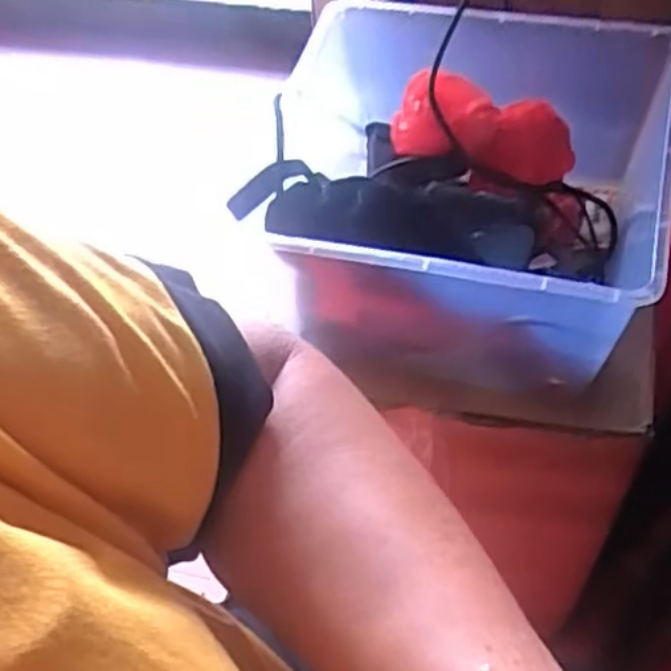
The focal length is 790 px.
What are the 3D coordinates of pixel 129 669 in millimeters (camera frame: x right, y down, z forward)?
(-45, 72, 164)

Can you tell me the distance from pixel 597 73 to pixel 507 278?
29.1cm

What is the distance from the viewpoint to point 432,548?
0.247 metres

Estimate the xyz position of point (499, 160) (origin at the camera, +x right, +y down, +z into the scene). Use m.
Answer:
(0.146, -0.148, 0.736)

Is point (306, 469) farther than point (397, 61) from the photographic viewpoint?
No

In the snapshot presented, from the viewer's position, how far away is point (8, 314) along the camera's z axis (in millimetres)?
203

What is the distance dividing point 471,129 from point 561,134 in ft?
0.251

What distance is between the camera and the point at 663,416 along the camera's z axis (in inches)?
32.80

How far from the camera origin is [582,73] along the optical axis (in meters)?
0.718

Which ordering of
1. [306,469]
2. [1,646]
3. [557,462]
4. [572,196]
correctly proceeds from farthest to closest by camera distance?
[572,196], [557,462], [306,469], [1,646]

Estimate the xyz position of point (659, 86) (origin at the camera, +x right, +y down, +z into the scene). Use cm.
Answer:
(27.1, -20.0, 69.7)

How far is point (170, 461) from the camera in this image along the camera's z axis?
0.243 meters

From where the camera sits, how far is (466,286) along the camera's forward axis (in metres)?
0.537

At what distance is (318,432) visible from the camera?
281 mm

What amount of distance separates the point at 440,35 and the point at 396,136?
0.293ft

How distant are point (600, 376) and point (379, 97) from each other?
35.8cm

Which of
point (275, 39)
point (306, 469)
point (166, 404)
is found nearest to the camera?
point (166, 404)

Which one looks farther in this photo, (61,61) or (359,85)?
(61,61)

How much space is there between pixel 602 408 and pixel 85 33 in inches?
66.40

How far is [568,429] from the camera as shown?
61.1 cm

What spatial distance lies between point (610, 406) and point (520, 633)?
0.417 metres

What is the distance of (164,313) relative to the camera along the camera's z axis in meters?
0.269

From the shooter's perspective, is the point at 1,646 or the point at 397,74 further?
the point at 397,74
